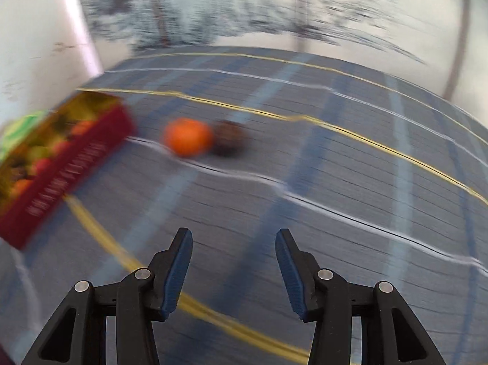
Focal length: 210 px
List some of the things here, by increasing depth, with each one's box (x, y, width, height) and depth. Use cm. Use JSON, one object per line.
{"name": "orange fruit", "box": [163, 118, 50, 40], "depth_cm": 19.6}
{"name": "dark brown round fruit", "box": [213, 121, 34, 35], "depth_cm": 20.0}

